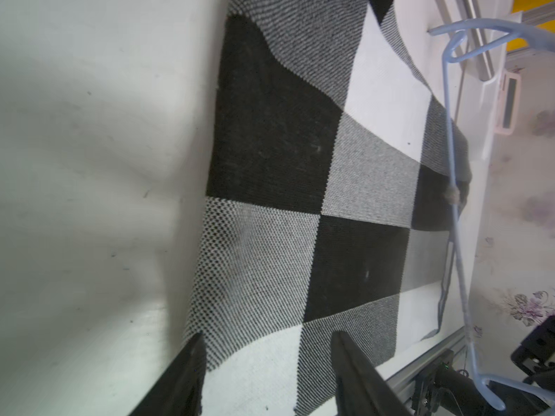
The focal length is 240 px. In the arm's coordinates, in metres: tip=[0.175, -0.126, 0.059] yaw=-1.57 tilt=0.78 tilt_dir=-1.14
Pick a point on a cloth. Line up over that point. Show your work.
Cloth: pixel (324, 253)
Going straight down, the gripper lands at: (221, 301)
Offset right in the image: about 0.085 m
Offset up in the image: about 0.005 m
Image right, in the arm's axes = (cos(yaw), sin(yaw)) = (cos(-1.57), sin(-1.57)) = (0.001, -1.000)
Image up, in the arm's axes = (-sin(yaw), cos(yaw)) = (1.000, 0.001)
Move = offset right * image right + offset up * image up = 0.085 * (0.001, -1.000) + 0.005 * (1.000, 0.001) = (0.005, -0.085) m
Goal = tip + move = (0.175, -0.126) + (0.005, -0.085) = (0.180, -0.211) m
Distance to move = sqrt(0.005^2 + (-0.085)^2) = 0.085 m
Lined up before moving (within 0.02 m)? 0.085 >= 0.02, so no
